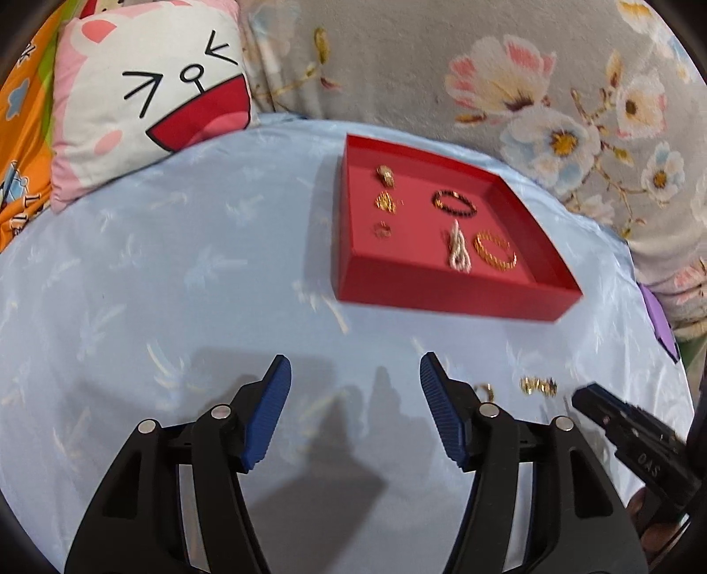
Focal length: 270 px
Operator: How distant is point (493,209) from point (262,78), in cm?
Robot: 47.9 centimetres
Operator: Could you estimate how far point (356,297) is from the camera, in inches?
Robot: 7.5 inches
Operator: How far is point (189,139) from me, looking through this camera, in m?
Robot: 0.292 metres
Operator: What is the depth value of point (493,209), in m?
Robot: 0.365 metres
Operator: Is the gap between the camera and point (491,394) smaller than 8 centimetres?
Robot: no
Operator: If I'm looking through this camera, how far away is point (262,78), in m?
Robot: 0.387 metres
